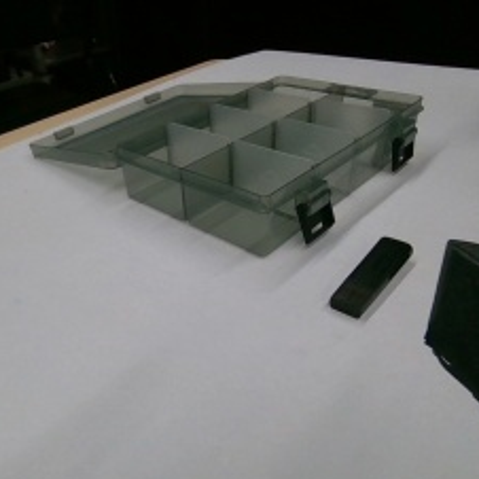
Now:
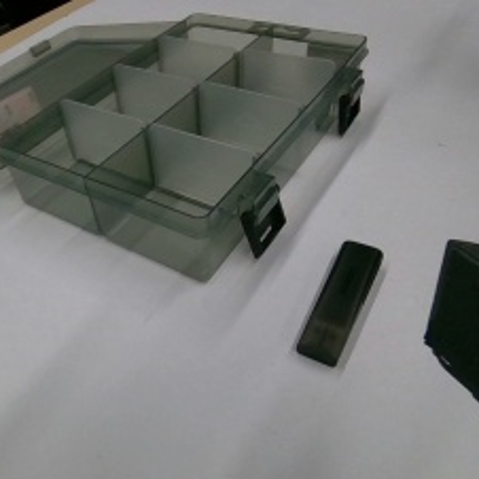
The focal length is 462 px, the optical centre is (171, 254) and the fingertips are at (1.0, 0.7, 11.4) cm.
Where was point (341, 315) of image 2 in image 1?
[369, 281]
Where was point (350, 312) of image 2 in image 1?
[378, 281]
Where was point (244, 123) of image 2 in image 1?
[310, 151]
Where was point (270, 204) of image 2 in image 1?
[322, 202]
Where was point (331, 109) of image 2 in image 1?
[387, 152]
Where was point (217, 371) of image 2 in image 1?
[263, 313]
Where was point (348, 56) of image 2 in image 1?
[403, 108]
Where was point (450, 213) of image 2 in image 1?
out of view
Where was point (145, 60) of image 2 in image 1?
[236, 104]
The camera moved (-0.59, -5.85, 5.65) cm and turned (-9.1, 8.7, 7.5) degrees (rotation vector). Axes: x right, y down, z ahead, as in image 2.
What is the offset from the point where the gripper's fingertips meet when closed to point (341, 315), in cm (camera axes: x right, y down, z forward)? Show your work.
In image 1: (369, 281)
Lens distortion: small
With the camera's turn undone = (369, 281) rotated by (9.1, -8.7, -7.5) degrees = (289, 187)
Shift in y = 187 − 315 = -128 px
Pixels from centre = 187 − 254 = -67 px
Depth = (focal length × move down − pixels from centre × move ahead) ÷ shift = (462 × (-5.85) − (-67) × 5.65) ÷ (-128) = (-2702.7 − (-378.55)) ÷ (-128) = -2324.15 ÷ (-128) = 18.2 cm
Right of the camera = (x − centre x) × depth ÷ focal length = (341 − 171) × 18.2 ÷ 462 = 6.7 cm
Down from the camera = (y − centre y) × depth ÷ focal length = (315 − 254) × 18.2 ÷ 462 = 2.4 cm
Offset = (right, down, depth) − fingertips = (6.7, 2.4, 18.2) − (1.0, 0.7, 11.4) = (5.7, 1.7, 6.8) cm
Between the fingers? no
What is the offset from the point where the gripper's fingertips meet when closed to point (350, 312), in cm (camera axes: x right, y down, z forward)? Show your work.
In image 1: (378, 281)
Lens distortion: small
With the camera's turn undone = (378, 281) rotated by (9.1, -8.7, -7.5) degrees = (297, 186)
Shift in y = 186 − 312 = -126 px
Pixels from centre = 186 − 254 = -68 px
Depth = (focal length × move down − pixels from centre × move ahead) ÷ shift = (462 × (-5.85) − (-68) × 5.65) ÷ (-126) = (-2702.7 − (-384.2)) ÷ (-126) = -2318.5 ÷ (-126) = 18.4 cm
Right of the camera = (x − centre x) × depth ÷ focal length = (350 − 171) × 18.4 ÷ 462 = 7.1 cm
Down from the camera = (y − centre y) × depth ÷ focal length = (312 − 254) × 18.4 ÷ 462 = 2.3 cm
Offset = (right, down, depth) − fingertips = (7.1, 2.3, 18.4) − (1.0, 0.7, 11.4) = (6.1, 1.6, 7.0) cm
Between the fingers? no
